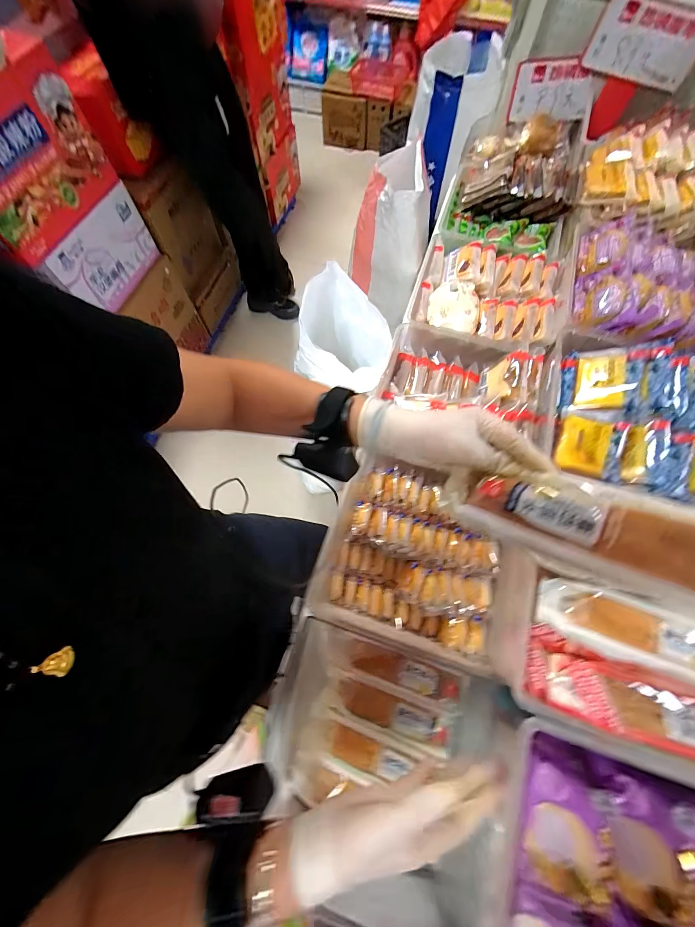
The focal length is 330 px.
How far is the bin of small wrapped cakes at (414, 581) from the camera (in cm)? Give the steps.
Opposite edges: (314, 572), (498, 641)
Real size ≈ 34.8 cm
Apparent size = √((498 − 314)² + (641 − 572)²) = 197 px
Depth = focal length × real size / apparent size = 330 × 34.8 / 197 = 58.3 cm
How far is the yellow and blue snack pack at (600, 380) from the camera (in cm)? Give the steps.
Opposite edges: (562, 374), (641, 374)
Real size ≈ 13.9 cm
Apparent size = 641 − 562 = 79 px
Depth = focal length × real size / apparent size = 330 × 13.9 / 79 = 58.1 cm
